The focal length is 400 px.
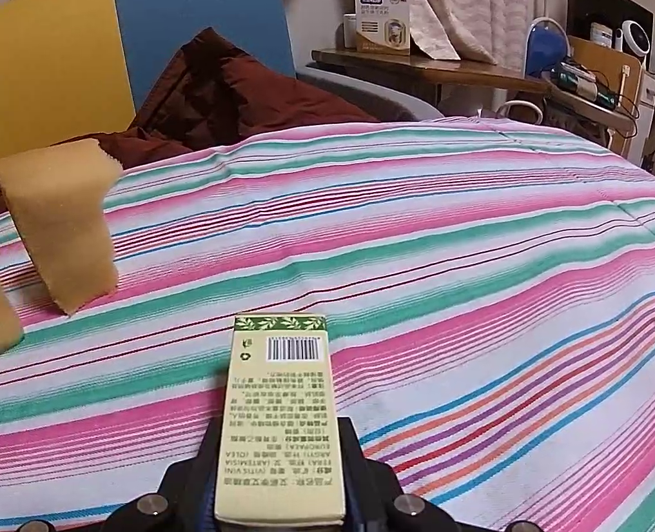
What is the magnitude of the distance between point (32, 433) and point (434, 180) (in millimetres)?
298

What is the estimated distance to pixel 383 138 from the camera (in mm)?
373

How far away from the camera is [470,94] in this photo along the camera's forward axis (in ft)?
3.06

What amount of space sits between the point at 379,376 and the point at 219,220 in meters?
0.15

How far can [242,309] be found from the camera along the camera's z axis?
0.569 feet

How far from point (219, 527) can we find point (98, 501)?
0.05 metres

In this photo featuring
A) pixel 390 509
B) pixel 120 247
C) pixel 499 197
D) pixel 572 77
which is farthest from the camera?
pixel 572 77

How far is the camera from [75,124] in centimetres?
67.4

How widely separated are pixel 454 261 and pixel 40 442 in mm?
213

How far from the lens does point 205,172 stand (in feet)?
0.99

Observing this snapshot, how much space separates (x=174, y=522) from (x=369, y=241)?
0.18 m

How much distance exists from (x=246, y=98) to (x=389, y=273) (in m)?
0.52

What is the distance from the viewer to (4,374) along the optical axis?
5.19 inches

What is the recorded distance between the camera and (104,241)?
169 millimetres

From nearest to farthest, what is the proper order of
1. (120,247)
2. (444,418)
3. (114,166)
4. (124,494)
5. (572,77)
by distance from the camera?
(124,494) < (444,418) < (114,166) < (120,247) < (572,77)

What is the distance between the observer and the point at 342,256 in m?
0.21

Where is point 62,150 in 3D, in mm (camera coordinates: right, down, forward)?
(-129, -63, 160)

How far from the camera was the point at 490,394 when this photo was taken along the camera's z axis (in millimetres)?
136

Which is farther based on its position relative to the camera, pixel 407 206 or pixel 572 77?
pixel 572 77

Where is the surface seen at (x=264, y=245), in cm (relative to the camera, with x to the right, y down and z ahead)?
(-3.4, -1.2, 21.7)

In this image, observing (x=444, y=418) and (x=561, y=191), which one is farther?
(x=561, y=191)

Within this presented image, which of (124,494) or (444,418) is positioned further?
(444,418)

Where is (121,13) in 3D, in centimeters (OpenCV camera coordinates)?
(-40.5, -56.2, 63.5)
